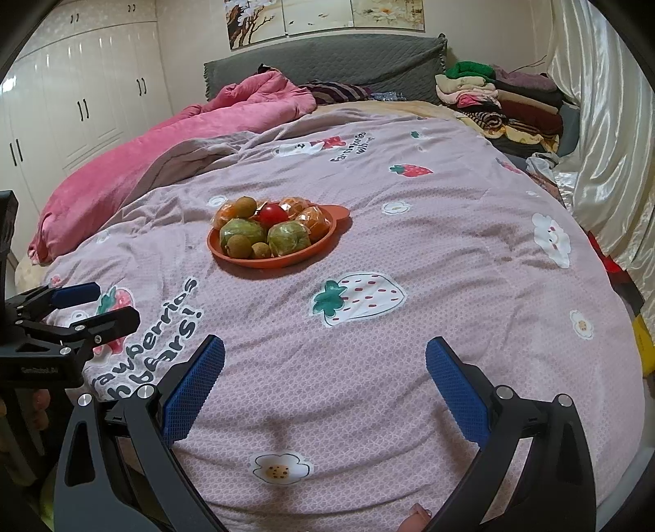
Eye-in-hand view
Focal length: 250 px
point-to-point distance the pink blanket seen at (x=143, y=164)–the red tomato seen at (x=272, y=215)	0.429 m
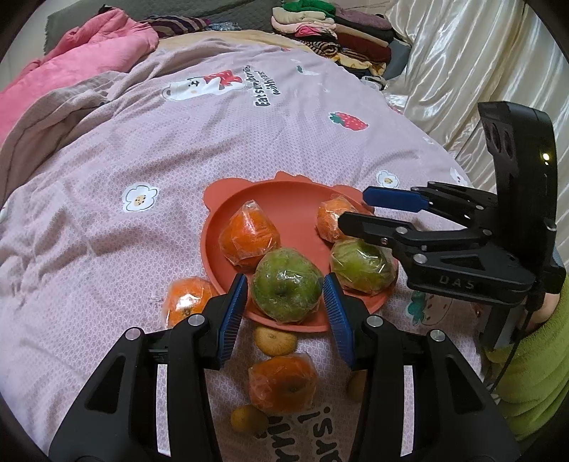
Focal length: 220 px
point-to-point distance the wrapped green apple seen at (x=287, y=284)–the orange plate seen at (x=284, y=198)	0.096 m
